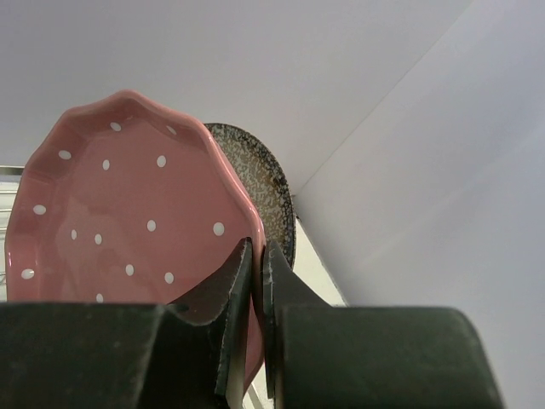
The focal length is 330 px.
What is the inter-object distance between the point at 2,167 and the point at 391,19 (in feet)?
1.882

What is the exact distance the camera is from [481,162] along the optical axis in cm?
57.0

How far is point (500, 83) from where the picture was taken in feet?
1.801

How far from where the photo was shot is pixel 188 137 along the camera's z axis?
16.0 cm

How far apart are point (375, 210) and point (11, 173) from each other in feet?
2.010

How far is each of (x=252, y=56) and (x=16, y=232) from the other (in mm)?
380

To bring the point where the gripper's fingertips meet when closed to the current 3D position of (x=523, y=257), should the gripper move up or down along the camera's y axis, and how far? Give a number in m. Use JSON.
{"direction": "down", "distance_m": 0.061}

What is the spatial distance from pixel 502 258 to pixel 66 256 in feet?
2.025

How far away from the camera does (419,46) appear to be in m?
0.611

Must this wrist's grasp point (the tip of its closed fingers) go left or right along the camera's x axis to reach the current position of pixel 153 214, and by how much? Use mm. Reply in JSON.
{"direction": "left", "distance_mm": 56}

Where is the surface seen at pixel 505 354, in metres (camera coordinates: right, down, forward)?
(0.386, 0.240, 0.548)

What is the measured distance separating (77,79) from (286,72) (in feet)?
0.970

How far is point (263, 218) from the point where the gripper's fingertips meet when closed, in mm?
207

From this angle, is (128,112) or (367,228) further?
(367,228)

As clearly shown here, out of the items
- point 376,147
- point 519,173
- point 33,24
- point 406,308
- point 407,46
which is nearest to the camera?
point 406,308

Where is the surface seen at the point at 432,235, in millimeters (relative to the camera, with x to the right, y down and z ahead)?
(301, 49, 627)

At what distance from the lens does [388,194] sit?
0.687 m

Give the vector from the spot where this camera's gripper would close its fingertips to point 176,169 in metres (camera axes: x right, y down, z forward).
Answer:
(-0.042, -0.036, 0.018)

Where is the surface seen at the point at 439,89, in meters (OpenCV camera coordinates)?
(0.310, -0.222, 0.614)

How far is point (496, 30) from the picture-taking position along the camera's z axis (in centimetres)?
55.0

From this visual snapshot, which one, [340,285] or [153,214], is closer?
[153,214]

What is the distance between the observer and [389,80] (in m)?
0.657

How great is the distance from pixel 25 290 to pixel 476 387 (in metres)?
0.256

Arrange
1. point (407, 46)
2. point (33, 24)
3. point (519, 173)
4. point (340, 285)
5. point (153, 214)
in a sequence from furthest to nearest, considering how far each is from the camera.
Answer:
point (340, 285) → point (407, 46) → point (519, 173) → point (33, 24) → point (153, 214)

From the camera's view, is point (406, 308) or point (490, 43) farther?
point (490, 43)

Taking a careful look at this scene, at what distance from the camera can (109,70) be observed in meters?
0.404

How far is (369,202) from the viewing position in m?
0.717
